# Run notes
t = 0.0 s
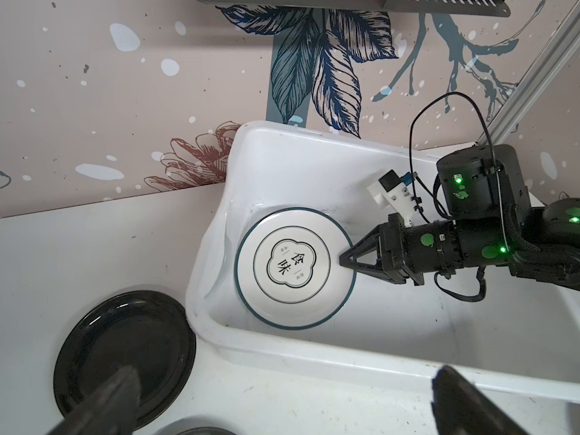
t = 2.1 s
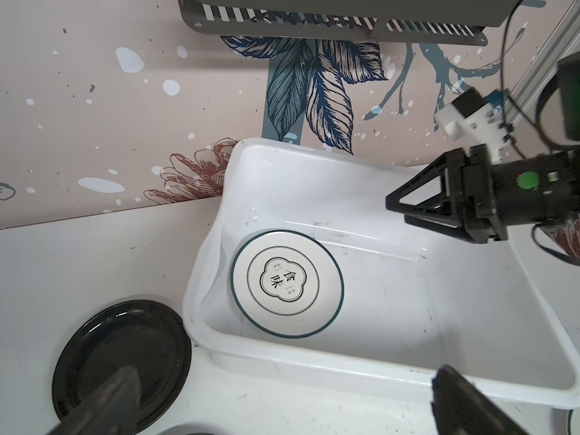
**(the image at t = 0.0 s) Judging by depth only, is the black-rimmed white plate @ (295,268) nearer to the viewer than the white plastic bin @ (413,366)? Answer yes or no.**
no

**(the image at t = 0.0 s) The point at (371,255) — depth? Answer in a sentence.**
It's roughly 455mm from the lens.

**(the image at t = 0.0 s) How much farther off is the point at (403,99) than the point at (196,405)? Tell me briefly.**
282mm more distance.

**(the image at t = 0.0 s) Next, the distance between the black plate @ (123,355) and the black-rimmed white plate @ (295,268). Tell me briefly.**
Just about 248mm.

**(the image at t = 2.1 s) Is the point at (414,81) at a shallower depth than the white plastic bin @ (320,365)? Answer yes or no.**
no

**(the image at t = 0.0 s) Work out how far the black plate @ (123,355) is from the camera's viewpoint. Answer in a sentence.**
The camera is 357mm from the black plate @ (123,355).

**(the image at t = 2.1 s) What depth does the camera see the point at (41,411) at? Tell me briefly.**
Around 330mm.

